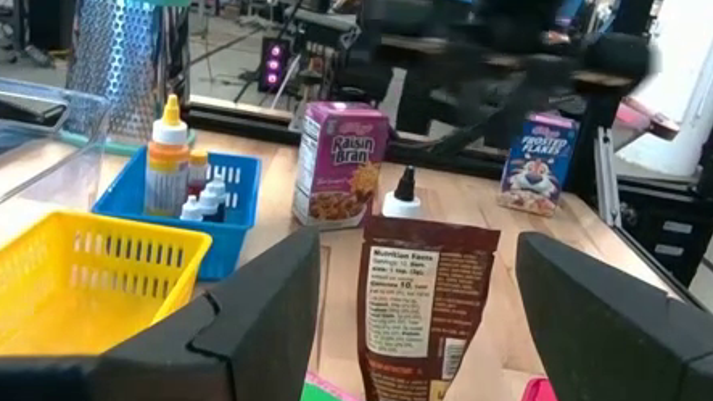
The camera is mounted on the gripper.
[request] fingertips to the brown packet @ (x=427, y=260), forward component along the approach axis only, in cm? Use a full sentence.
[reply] Along where the gripper points, the separation between its tips and the brown packet @ (x=427, y=260) is 15.7 cm.
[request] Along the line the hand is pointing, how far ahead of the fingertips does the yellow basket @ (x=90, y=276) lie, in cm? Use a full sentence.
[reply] The gripper's remaining advance to be level with the yellow basket @ (x=90, y=276) is 21.3 cm.
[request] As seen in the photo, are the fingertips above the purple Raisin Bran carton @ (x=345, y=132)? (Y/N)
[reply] N.
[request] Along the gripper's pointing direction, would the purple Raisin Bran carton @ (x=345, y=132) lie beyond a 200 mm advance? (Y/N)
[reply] Y
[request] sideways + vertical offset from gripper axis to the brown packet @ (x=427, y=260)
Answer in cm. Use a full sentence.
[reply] In the end effector's frame, pointing the fingers straight at the brown packet @ (x=427, y=260) calls for a shift of 1.9 cm to the right and 9.6 cm down.
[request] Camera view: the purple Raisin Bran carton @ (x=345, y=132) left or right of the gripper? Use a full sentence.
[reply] Relative to my fingers, the purple Raisin Bran carton @ (x=345, y=132) is on my left.
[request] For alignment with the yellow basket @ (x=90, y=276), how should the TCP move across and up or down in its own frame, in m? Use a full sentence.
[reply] The in-plane displacement from the gripper axis to the yellow basket @ (x=90, y=276) amounts to 0.206 m to the left and 0.143 m down.
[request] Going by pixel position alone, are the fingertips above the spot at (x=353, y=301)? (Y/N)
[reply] Y.
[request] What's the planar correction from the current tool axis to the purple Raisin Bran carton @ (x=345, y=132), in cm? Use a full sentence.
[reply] To center the purple Raisin Bran carton @ (x=345, y=132) on the tool axis, the gripper moves 4.0 cm to the left and 10.0 cm down.
